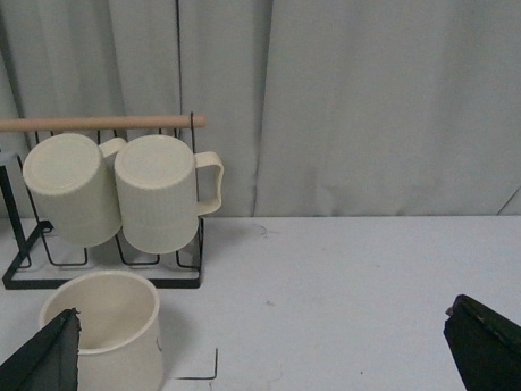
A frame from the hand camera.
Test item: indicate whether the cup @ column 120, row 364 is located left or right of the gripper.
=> Left
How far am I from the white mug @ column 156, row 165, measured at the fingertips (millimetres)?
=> Approximately 329 millimetres
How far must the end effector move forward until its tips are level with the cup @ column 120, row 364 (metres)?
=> Approximately 0.155 metres
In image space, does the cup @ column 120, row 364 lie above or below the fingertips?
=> Below
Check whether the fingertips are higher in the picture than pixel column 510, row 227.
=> No
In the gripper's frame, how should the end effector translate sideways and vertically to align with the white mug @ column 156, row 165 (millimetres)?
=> Left 57 millimetres, then down 104 millimetres
